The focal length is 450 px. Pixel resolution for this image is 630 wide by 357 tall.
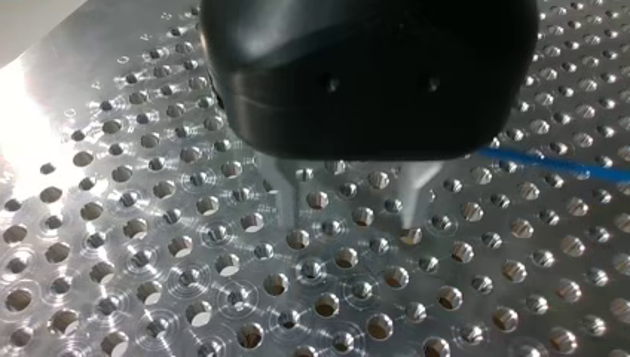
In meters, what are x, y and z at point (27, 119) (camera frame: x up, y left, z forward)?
(0.033, 0.133, 0.206)

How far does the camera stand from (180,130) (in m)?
0.208

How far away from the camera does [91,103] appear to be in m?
0.213

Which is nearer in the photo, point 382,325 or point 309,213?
point 382,325

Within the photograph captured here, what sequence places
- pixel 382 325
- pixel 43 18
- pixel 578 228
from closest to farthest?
pixel 382 325 < pixel 578 228 < pixel 43 18

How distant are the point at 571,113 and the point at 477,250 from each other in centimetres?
9.6

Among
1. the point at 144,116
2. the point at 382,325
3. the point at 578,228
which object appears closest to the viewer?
the point at 382,325

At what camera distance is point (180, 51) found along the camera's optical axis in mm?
239

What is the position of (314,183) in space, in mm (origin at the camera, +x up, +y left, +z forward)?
(4, 3, 192)

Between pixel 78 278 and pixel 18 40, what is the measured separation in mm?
156

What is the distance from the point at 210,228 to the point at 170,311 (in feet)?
0.115

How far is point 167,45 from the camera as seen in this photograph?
0.238 m

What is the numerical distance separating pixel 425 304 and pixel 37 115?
0.622 feet

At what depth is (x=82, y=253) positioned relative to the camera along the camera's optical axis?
171 millimetres

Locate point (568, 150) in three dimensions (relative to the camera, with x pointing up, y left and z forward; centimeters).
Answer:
(1.9, -11.3, 20.7)

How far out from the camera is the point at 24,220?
0.582 feet

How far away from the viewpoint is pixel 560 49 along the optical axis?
0.247m

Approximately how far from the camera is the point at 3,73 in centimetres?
22.3

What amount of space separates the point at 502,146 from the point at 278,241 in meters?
0.112

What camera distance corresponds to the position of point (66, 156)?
19.6 centimetres

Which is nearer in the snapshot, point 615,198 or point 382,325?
point 382,325

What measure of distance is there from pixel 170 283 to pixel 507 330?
0.122 metres
